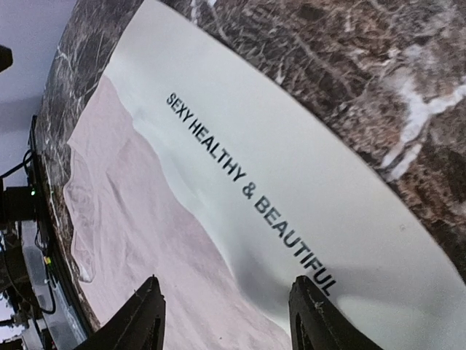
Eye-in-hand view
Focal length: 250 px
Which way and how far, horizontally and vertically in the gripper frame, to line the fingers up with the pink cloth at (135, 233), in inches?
Move the gripper 2.6 in to the left and 0.9 in down.
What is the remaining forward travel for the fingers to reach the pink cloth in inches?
2.7 in or so.
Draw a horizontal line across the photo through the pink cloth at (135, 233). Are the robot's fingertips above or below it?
In the photo, the robot's fingertips are below the pink cloth at (135, 233).
